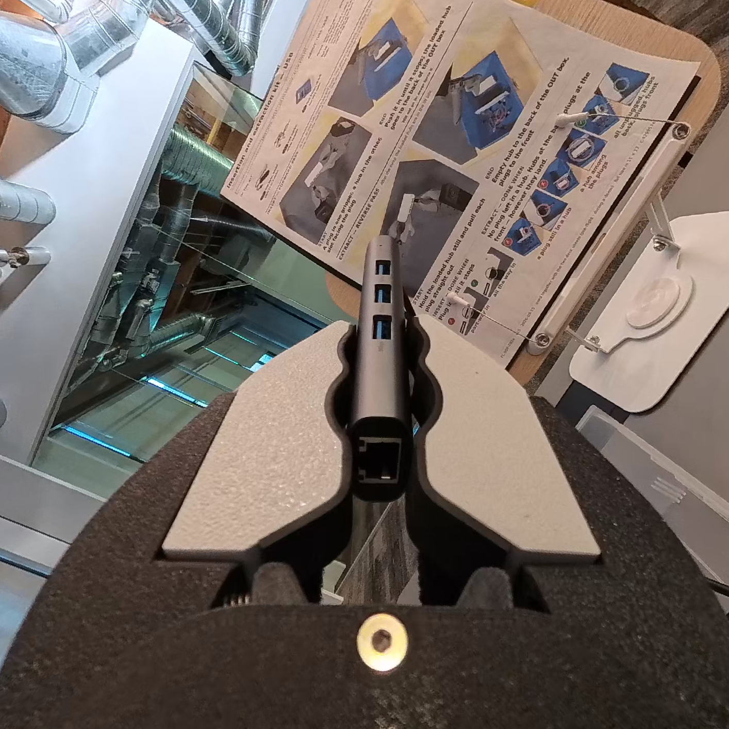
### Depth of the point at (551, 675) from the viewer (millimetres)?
approx. 47 millimetres

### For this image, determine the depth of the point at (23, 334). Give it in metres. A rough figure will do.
approx. 2.77 metres

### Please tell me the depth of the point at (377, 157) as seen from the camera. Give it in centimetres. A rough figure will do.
approx. 40 centimetres

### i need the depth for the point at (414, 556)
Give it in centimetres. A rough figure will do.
approx. 239 centimetres

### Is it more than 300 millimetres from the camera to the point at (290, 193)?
yes

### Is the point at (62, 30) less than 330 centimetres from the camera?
yes

